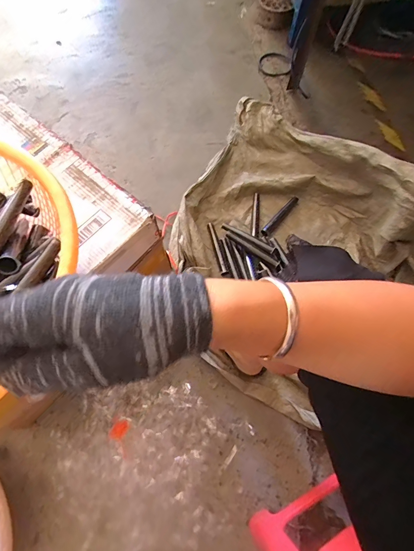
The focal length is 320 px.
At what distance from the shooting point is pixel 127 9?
1.13m

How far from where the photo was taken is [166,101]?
969 mm

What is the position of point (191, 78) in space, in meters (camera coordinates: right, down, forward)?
(-0.050, -0.648, 1.064)

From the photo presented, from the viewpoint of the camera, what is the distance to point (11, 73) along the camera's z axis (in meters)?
1.06

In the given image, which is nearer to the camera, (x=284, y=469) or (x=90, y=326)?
(x=90, y=326)

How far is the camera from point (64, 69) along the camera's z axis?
42.10 inches

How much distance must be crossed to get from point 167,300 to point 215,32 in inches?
45.50

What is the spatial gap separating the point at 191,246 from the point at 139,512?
21.52 inches

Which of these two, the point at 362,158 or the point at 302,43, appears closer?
the point at 362,158

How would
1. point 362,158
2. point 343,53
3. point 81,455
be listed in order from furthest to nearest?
point 343,53, point 362,158, point 81,455

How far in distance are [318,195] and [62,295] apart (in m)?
0.81

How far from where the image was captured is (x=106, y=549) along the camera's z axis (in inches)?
23.76

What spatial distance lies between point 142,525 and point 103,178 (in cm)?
63.5

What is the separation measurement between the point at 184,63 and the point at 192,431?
1.08 meters

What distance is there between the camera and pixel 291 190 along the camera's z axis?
2.837ft

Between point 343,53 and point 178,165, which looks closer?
point 178,165

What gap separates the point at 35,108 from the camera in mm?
957

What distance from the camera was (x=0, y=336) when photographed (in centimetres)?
17.4

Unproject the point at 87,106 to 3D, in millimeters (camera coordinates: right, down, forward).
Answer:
(-367, -519, 993)

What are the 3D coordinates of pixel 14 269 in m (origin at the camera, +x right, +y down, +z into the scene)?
(-0.241, -0.008, 0.404)

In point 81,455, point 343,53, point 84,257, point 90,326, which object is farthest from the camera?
point 343,53

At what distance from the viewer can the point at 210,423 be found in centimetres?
68.2

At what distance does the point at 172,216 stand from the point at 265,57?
2.232ft
